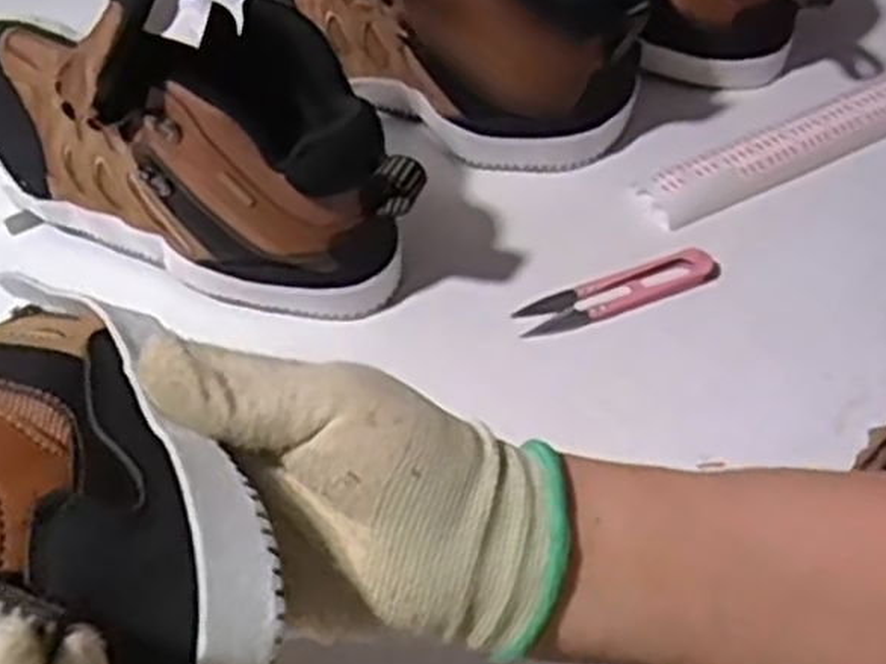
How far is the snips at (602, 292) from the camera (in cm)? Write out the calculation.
Endpoints: (521, 334), (718, 266)
Real size ≈ 10.4 cm
Size in the image = √((718 - 521)² + (334 - 266)²) = 208 px
Focal length ≈ 1060 px
Distance = focal length · real size / size in the image = 1060 · 10.4 / 208 = 53.0 cm
